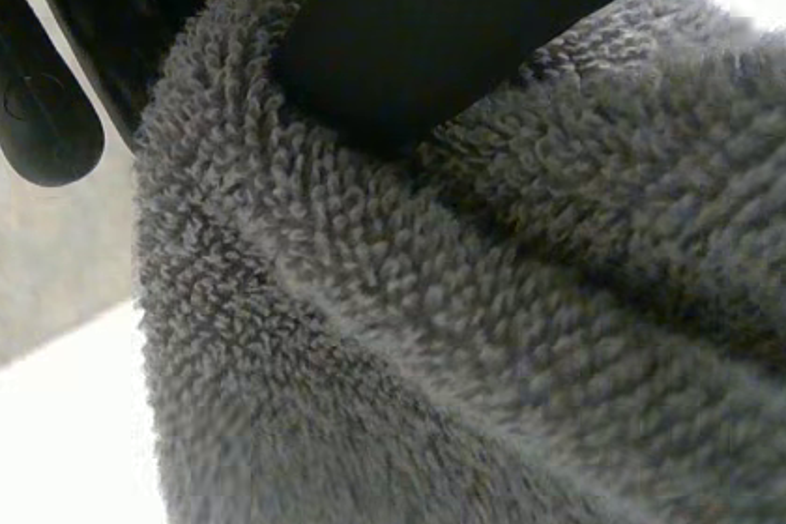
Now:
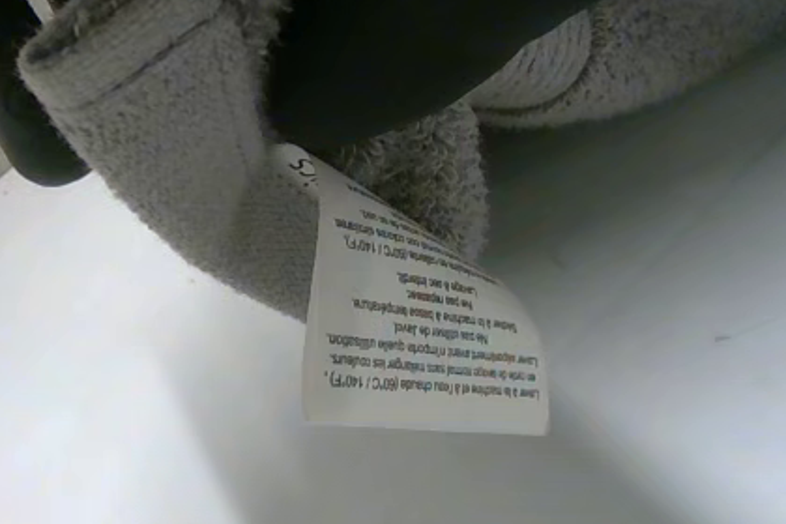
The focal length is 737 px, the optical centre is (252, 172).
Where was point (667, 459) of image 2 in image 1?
out of view
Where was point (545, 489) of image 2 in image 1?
out of view
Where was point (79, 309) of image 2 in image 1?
out of view
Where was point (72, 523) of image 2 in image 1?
out of view
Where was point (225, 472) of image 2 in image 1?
out of view
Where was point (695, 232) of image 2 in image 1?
out of view
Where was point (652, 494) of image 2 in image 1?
out of view
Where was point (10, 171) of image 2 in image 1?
out of view
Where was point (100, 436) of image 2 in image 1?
out of view
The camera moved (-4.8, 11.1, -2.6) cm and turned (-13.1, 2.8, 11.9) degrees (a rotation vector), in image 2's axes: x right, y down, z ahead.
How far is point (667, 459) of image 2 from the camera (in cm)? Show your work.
In image 1: out of view, so can't triangulate
Estimated depth ≈ 15.2 cm
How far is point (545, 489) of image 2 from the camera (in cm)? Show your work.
In image 1: out of view, so can't triangulate
Estimated depth ≈ 16.2 cm
